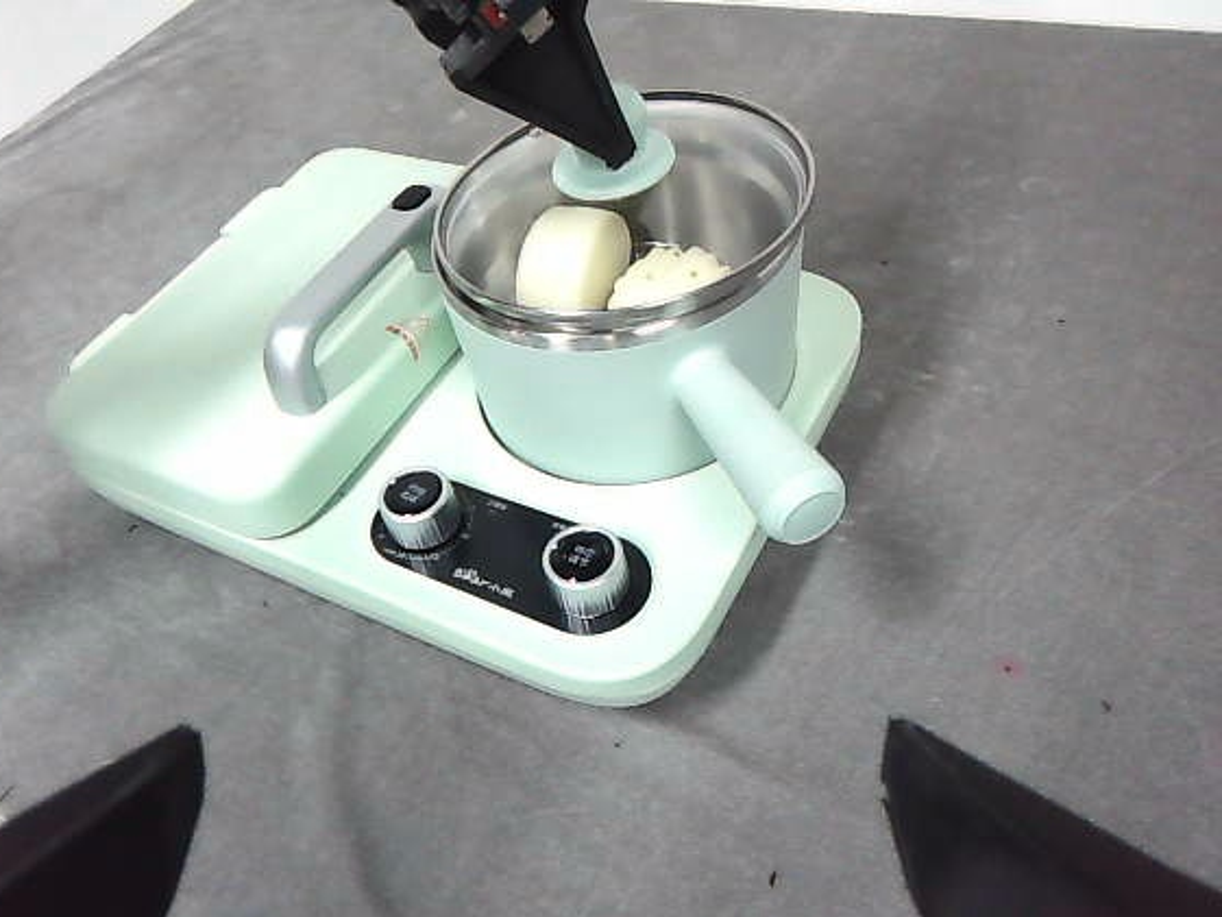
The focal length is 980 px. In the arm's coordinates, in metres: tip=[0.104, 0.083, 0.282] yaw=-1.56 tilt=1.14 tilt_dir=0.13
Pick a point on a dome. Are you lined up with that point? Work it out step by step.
Dome: at (643, 170)
Spot straight below the gripper: below the picture
Offset right in the picture ~ 0.018 m
Offset up in the picture ~ 0.305 m
Picture right, in the arm's axes = (cos(yaw), sin(yaw)) = (cos(-1.56), sin(-1.56)) = (0.011, -1.000)
Picture up, in the arm's axes = (-sin(yaw), cos(yaw)) = (1.000, 0.011)
Move = offset right * picture right + offset up * picture up = 0.018 * (0.011, -1.000) + 0.305 * (1.000, 0.011) = (0.305, -0.015) m
Goal = tip + move = (0.104, 0.083) + (0.305, -0.015) = (0.409, 0.068) m
Distance to move = sqrt(0.305**2 + (-0.015)**2) = 0.305 m
Lined up (within 0.02 m)? 0.305 >= 0.02, so no
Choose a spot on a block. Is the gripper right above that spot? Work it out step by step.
Block: at (571, 255)
Spot straight below the gripper: below the picture
Offset right in the picture ~ -0.019 m
Offset up in the picture ~ 0.317 m
Picture right, in the arm's axes = (cos(yaw), sin(yaw)) = (cos(-1.56), sin(-1.56)) = (0.011, -1.000)
Picture up, in the arm's axes = (-sin(yaw), cos(yaw)) = (1.000, 0.011)
Move = offset right * picture right + offset up * picture up = -0.019 * (0.011, -1.000) + 0.317 * (1.000, 0.011) = (0.317, 0.022) m
Goal = tip + move = (0.104, 0.083) + (0.317, 0.022) = (0.421, 0.105) m
Distance to move = sqrt(0.317**2 + 0.022**2) = 0.318 m
Lined up (within 0.02 m)? 0.318 >= 0.02, so no
